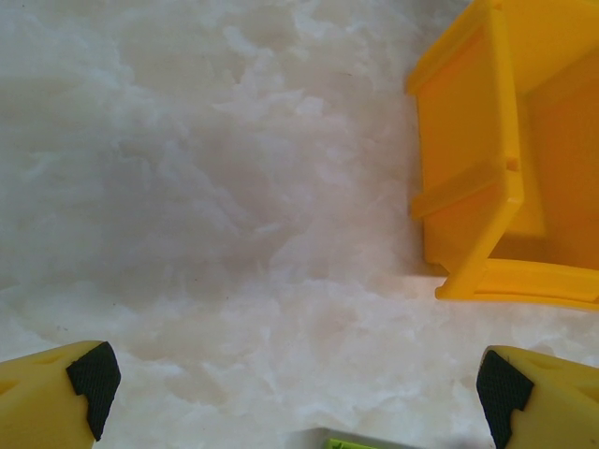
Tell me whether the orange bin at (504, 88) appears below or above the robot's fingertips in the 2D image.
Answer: above
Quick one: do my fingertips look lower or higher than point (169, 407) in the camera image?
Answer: higher
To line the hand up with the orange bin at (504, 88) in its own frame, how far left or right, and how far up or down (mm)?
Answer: 99 millimeters to the right, 55 millimeters up
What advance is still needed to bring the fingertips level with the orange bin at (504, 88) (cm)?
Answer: 12 centimeters
